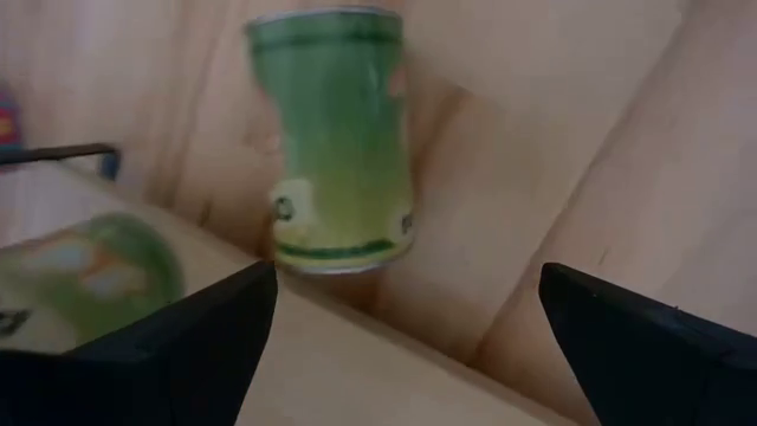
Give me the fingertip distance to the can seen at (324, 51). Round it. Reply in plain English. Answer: Distance from the fingertips to the can seen at (324, 51): 3 inches.
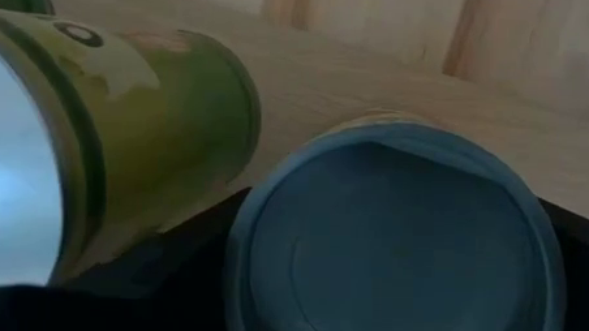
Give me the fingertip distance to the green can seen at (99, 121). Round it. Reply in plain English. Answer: Distance from the fingertips to the green can seen at (99, 121): 3 inches.
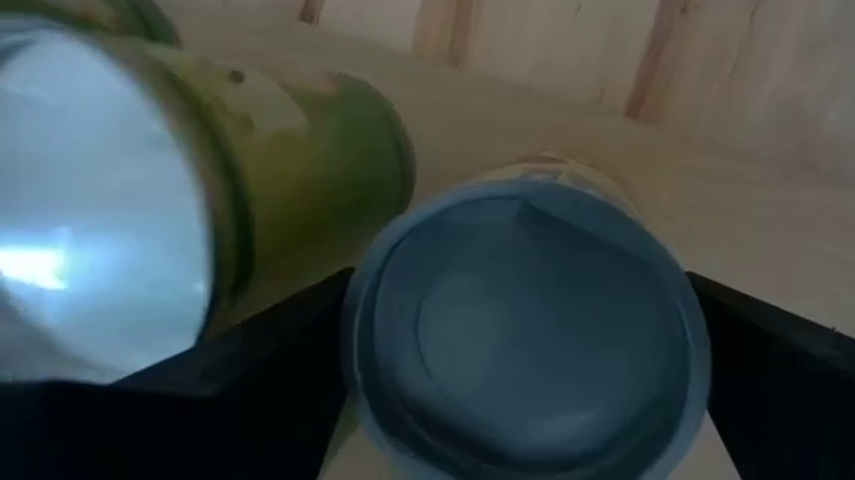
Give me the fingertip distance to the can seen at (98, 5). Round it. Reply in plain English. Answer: Distance from the fingertips to the can seen at (98, 5): 6 inches.
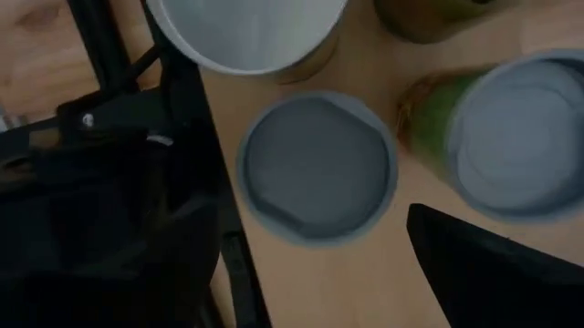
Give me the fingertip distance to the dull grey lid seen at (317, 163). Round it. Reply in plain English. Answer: Distance from the fingertips to the dull grey lid seen at (317, 163): 1 inch.
